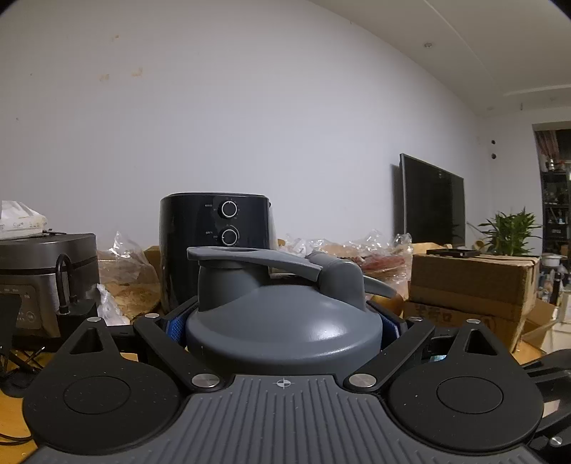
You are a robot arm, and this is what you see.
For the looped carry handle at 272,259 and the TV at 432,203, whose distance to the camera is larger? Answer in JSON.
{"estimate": "TV"}

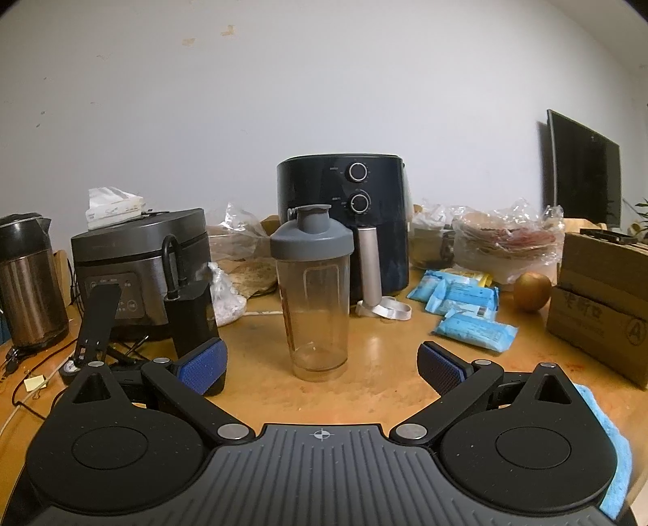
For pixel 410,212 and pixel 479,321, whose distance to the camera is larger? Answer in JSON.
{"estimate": "pixel 410,212"}

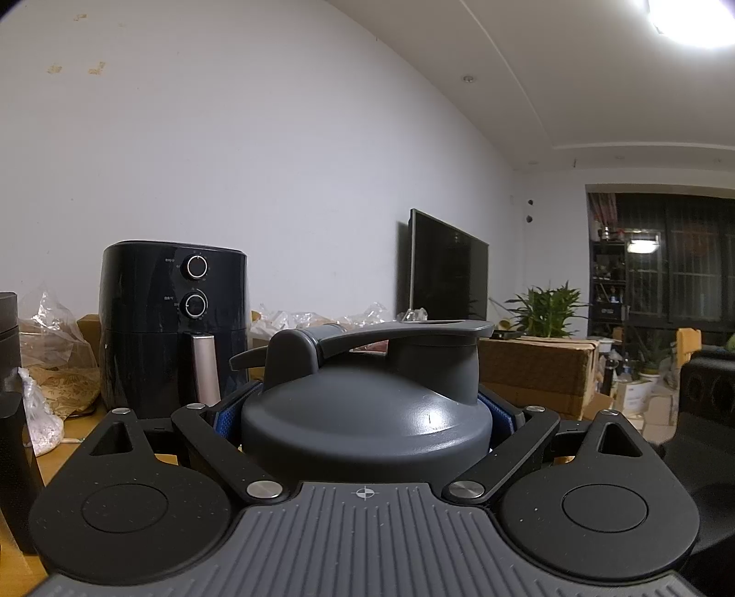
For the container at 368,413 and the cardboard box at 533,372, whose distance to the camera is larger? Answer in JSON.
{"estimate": "cardboard box"}

